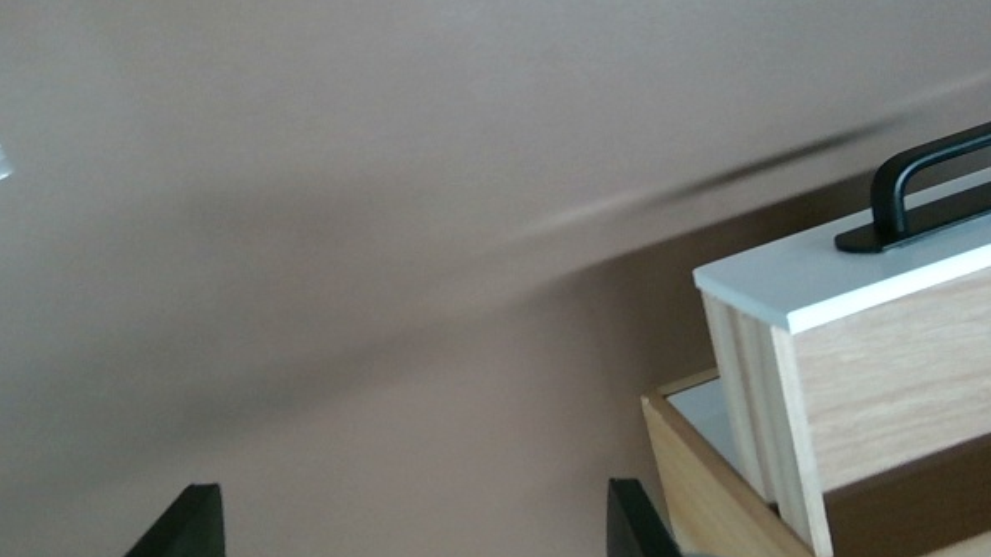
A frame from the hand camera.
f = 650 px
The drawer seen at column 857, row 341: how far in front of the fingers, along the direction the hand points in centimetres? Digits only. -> 19.1
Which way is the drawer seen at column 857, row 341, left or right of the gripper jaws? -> right
